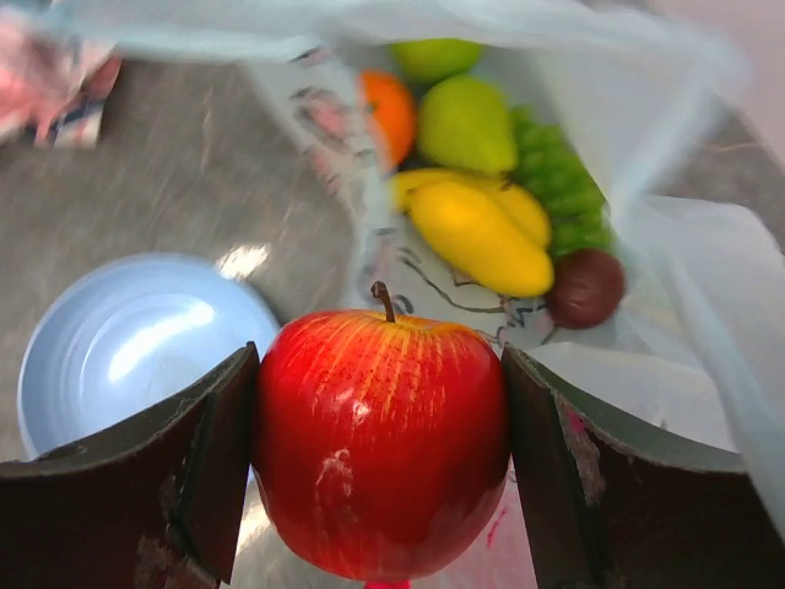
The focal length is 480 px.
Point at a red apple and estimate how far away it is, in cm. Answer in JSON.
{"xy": [380, 442], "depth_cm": 10.5}
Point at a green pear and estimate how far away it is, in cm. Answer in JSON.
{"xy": [466, 123], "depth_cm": 34.3}
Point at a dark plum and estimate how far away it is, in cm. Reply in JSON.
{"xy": [584, 288], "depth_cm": 35.7}
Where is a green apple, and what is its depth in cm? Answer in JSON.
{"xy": [436, 55], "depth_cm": 34.6}
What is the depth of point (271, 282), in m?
0.396
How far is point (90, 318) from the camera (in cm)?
37.2
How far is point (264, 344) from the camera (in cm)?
37.5
